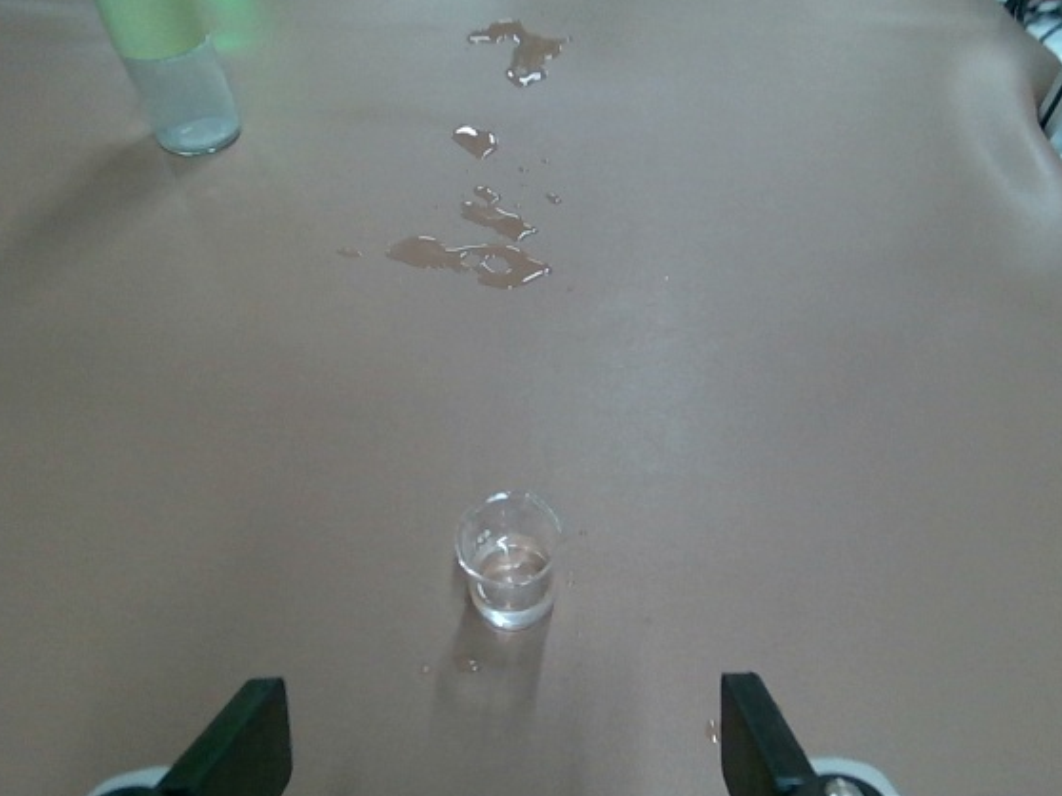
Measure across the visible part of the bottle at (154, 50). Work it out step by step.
Physical size ≈ 6.7 cm
Edge pixels: (124, 63), (203, 31)
Apparent size = √((203 − 124)² + (63 − 31)²) = 85 px
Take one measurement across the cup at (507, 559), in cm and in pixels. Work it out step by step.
Physical size ≈ 5.1 cm
Edge pixels: (458, 552), (550, 565)
Apparent size = √((550 − 458)² + (565 − 552)²) = 93 px
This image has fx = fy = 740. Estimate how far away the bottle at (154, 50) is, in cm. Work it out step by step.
Distance from the camera = focal length × physical size / apparent size = 740 × 6.7 / 85 = 58.3 cm
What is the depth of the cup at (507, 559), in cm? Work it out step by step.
Distance from the camera = focal length × physical size / apparent size = 740 × 5.1 / 93 = 40.6 cm
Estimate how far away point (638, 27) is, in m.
0.794
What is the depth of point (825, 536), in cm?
41.4
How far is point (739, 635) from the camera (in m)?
0.379
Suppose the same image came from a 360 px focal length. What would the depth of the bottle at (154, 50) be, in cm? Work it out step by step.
Distance from the camera = focal length × physical size / apparent size = 360 × 6.7 / 85 = 28.4 cm
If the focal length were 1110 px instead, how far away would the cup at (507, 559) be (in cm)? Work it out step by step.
Distance from the camera = focal length × physical size / apparent size = 1110 × 5.1 / 93 = 60.9 cm
